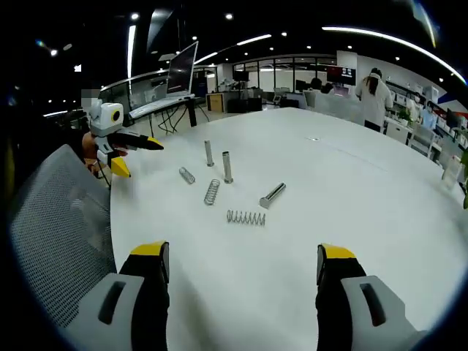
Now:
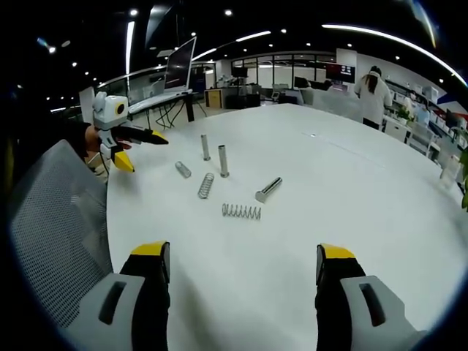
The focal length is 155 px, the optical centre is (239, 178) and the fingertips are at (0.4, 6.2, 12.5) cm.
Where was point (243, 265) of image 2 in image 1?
[246, 270]
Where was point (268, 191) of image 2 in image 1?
[271, 197]
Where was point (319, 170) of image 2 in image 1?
[322, 174]
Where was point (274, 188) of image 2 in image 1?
[278, 194]
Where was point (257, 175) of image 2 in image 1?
[259, 180]
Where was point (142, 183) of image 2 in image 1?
[142, 189]
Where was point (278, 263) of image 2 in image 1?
[281, 267]
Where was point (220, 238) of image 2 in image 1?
[224, 244]
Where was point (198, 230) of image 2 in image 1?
[202, 236]
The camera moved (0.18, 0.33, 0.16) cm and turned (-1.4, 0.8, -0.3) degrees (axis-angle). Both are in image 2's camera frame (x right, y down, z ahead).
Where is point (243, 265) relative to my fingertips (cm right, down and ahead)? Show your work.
Match in image 1: (246, 270)
Lens distortion: too large to triangulate
Depth ≈ 14.5 cm
Right of the camera ≈ 0.4 cm
Down from the camera ≈ 9.2 cm
From the fingertips = (right, down, depth) - fingertips = (0.4, 9.2, 14.5) - (0.4, 6.2, 12.5) = (0.0, 3.0, 2.0) cm
Would closing now pinch that exact spot? no
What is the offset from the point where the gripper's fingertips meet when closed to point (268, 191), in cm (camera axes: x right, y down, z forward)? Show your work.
Match in image 1: (271, 197)
Lens distortion: small
Without the rotation = (271, 197) rotated by (1.4, -0.8, 0.3) degrees = (269, 193)
Disparity in y = 193 - 191 = 2 px, too small to triangulate
Depth ≈ 23.0 cm
Right of the camera = (x - centre x) * depth / focal length = (268 - 239) * 23.0 / 155 = 4.3 cm
Down from the camera = (y - centre y) * depth / focal length = (191 - 178) * 23.0 / 155 = 1.9 cm
From the fingertips = (right, down, depth) - fingertips = (4.3, 1.9, 23.0) - (0.4, 6.2, 12.5) = (3.9, -4.3, 10.5) cm
Would closing now pinch that exact spot? no
